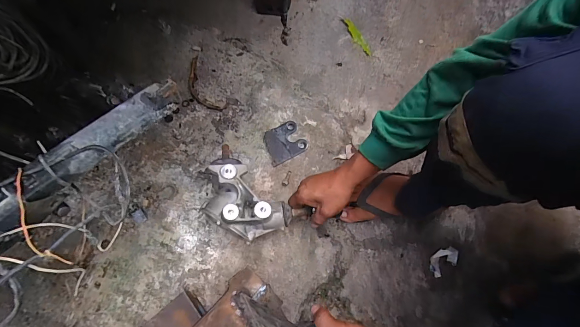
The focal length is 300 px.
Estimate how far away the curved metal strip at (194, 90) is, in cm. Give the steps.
Opposite edges: (191, 58), (223, 110)
Real size ≈ 15.0 cm
Size in pixels = √((223 - 191)² + (110 - 58)²) = 61 px
Depth = focal length · real size / size in pixels = 300 · 15.0 / 61 = 73.8 cm
